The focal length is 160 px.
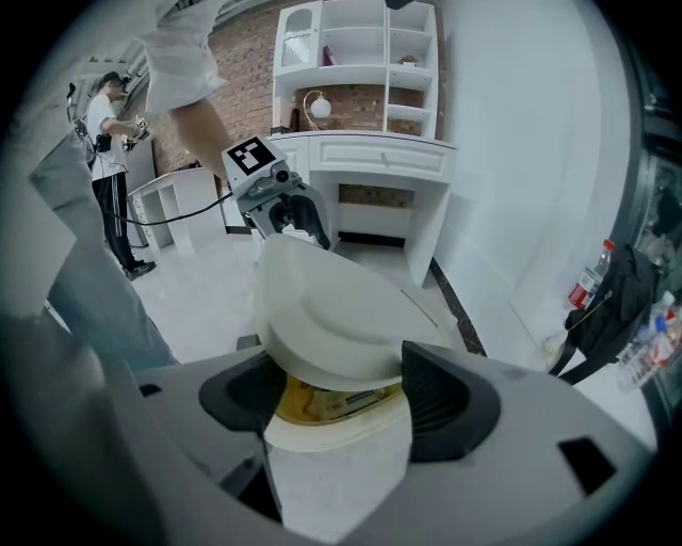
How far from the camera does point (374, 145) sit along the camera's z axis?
54.2 centimetres

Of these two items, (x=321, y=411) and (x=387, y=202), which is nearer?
(x=321, y=411)

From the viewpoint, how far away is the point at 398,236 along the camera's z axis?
4.476ft

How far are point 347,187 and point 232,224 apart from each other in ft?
4.322

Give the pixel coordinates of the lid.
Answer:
(341,309)

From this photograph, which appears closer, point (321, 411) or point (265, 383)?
point (265, 383)

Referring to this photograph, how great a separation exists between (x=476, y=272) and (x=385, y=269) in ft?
1.927

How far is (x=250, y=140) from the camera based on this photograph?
7.11 inches

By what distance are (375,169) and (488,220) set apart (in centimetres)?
52.3

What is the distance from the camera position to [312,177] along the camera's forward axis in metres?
0.672

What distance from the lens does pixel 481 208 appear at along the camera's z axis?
1.895ft

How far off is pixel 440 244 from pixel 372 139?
78.1cm

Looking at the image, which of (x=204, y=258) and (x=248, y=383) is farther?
(x=204, y=258)

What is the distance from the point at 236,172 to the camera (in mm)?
173

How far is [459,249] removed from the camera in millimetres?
748

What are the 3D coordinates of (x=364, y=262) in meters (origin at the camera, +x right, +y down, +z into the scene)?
(0.144, -0.027, 1.164)

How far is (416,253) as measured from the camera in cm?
100.2

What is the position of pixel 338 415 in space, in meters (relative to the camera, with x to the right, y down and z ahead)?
(-0.016, 0.340, 0.289)
